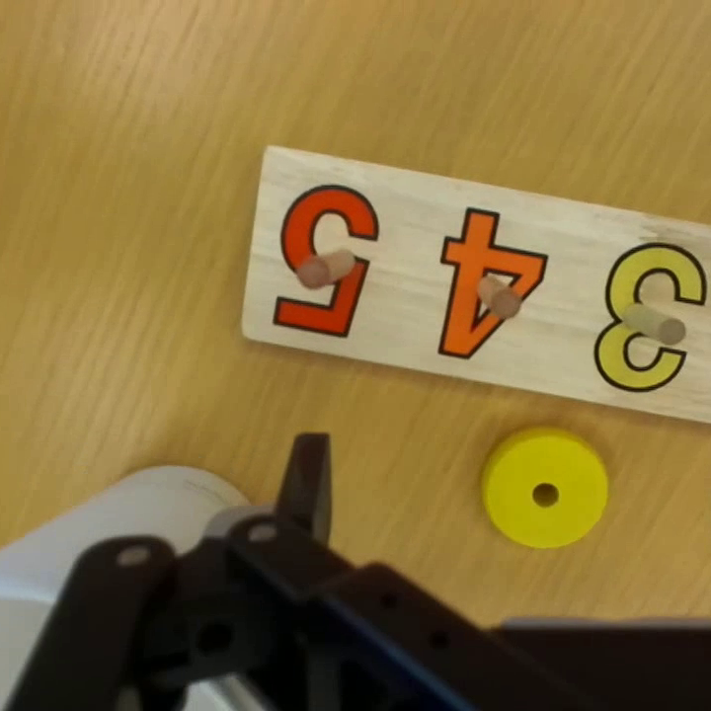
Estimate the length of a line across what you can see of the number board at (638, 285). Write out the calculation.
True size ≈ 5.3 cm
Opposite edges: (617, 406), (651, 217)
Size in pixels = √((651 − 617)² + (406 − 217)²) = 192 px
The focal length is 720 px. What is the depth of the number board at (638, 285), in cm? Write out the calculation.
Distance from the camera = focal length × true size ÷ size in pixels = 720 × 5.3 ÷ 192 = 19.9 cm
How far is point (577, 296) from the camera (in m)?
0.199
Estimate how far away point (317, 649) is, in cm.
9.4
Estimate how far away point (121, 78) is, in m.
0.203
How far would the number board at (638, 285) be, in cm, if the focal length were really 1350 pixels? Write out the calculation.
Distance from the camera = focal length × true size ÷ size in pixels = 1350 × 5.3 ÷ 192 = 37.3 cm
